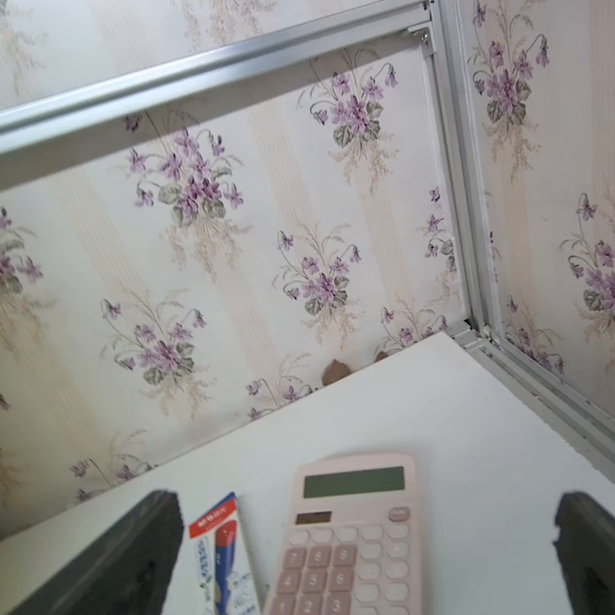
gripper advance to level with the pen pack at (222, 559)	148 millimetres.
Wrist-cam up/down from the gripper's centerline toward the pen pack at (222, 559)	Down.
left-right and up-down from the gripper's centerline to the pink calculator at (353, 552)	Left: 6 millimetres and down: 225 millimetres.
depth reading for the pink calculator at (353, 552)	310 millimetres.
the pen pack at (222, 559) sideways correction	Left: 123 millimetres.
